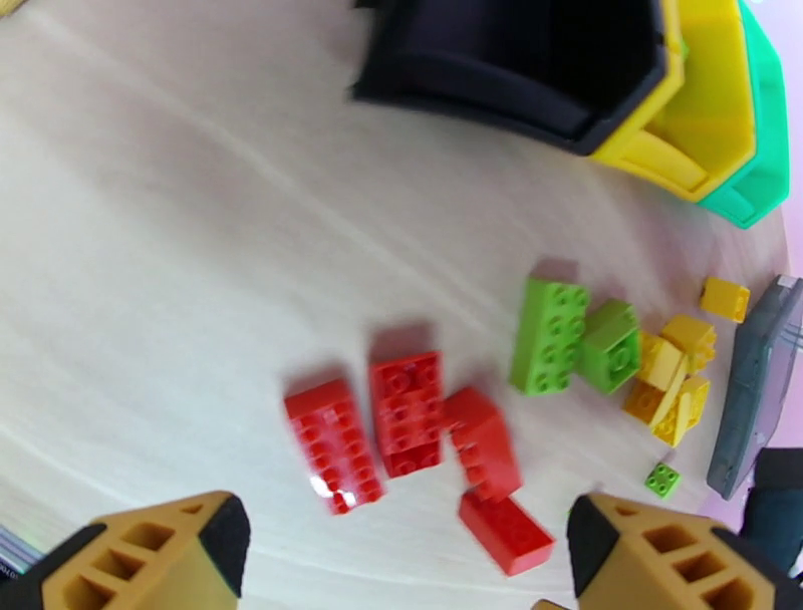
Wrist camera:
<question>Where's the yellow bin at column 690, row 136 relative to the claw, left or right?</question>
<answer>right</answer>
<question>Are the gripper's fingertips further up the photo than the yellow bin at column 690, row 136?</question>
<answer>no</answer>
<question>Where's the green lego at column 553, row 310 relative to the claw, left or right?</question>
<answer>right</answer>
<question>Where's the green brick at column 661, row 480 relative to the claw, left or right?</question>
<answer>right</answer>
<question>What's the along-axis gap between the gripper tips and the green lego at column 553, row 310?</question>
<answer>13.0 cm</answer>
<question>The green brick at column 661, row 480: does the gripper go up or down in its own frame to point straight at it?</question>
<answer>down</answer>
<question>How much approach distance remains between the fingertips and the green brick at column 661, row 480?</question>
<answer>17.2 cm</answer>
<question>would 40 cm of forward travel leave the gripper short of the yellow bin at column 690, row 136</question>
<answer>no</answer>
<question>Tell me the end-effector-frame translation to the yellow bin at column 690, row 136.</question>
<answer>right 19.6 cm, then up 9.2 cm, then forward 19.0 cm</answer>
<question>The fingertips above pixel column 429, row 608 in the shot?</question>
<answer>yes</answer>
